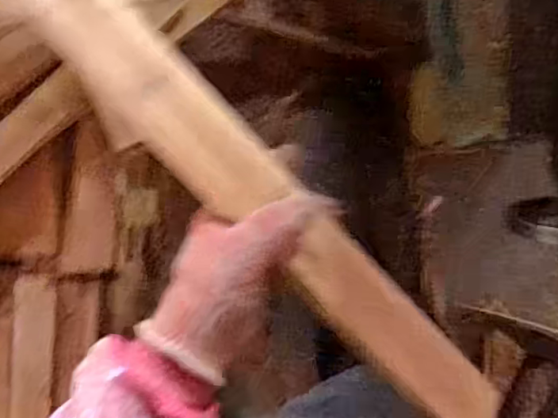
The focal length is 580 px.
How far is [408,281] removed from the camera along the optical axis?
1278 mm

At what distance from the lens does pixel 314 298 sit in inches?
14.74

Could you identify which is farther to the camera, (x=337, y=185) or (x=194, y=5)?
(x=337, y=185)

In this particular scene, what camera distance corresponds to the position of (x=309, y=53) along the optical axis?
1242 mm

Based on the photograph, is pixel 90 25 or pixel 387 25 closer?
pixel 90 25

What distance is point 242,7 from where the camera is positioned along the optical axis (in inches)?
46.86

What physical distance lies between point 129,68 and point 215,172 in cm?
8.5

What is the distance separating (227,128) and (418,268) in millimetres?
982

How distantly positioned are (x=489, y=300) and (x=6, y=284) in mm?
904

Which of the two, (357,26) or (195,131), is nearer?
(195,131)

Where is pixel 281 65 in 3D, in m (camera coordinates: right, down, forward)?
(0.005, -0.315, 1.254)

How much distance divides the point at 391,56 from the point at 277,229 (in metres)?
0.943

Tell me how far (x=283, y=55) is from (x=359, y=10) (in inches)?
7.30

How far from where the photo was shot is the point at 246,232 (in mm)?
347

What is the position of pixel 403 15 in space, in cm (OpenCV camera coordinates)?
(24.6, -38.7, 115.6)

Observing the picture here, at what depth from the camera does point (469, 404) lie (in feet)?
1.318

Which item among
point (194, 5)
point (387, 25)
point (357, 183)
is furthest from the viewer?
point (357, 183)

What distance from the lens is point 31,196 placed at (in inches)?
28.89

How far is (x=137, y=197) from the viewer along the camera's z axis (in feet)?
2.610

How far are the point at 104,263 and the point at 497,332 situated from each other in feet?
2.640

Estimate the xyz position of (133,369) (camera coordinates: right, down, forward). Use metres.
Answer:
(-0.084, 0.092, 0.334)

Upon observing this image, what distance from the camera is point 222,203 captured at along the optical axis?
36.6cm

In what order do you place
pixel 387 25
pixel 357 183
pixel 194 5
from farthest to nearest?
pixel 357 183 → pixel 387 25 → pixel 194 5
